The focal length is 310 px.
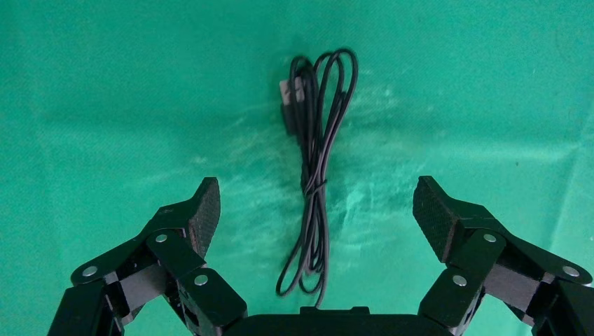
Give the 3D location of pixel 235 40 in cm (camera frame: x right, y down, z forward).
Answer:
(-3.6, -7.4, 17.1)

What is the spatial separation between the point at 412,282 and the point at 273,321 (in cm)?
19.2

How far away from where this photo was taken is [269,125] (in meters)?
0.186

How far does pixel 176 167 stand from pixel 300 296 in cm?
12.5

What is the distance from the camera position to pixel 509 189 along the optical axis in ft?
0.721

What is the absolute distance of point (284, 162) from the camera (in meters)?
0.193

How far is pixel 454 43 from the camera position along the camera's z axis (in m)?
0.190

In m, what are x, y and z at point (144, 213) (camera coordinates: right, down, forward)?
(-0.096, 0.026, 0.188)

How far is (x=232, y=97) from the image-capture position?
0.178 m

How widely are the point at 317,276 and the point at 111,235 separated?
13.8cm

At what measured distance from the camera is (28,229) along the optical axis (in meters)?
0.182

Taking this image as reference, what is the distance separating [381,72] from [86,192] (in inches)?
7.55

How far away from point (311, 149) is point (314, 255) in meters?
0.075

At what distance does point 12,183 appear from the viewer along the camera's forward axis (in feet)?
0.571

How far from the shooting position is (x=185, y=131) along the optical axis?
17.9 centimetres

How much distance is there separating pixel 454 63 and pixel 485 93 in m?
0.030

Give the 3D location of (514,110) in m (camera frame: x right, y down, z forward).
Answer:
(0.146, -0.042, 0.206)

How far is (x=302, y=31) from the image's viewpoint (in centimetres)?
17.6
